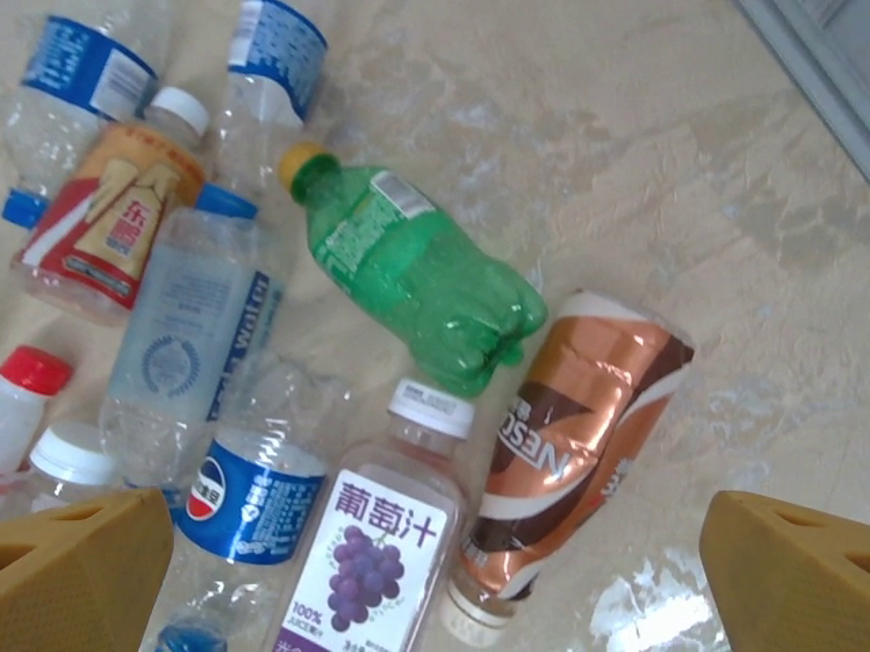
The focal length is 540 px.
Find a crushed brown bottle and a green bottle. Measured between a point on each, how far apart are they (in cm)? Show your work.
Crushed brown bottle: at (578, 435), depth: about 21.3 cm
Green bottle: at (423, 279), depth: about 23.0 cm
Gap in the image plane: about 8.9 cm
Depth gap = 23.0 - 21.3 = 1.7 cm
Total distance = sqrt(gap in the image plane^2 + depth gap^2) = sqrt(8.9^2 + 1.7^2) = 9.1 cm
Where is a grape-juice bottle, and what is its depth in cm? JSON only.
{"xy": [374, 550], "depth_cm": 23.6}
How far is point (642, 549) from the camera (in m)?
0.258
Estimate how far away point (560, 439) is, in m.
0.216
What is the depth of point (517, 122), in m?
0.299
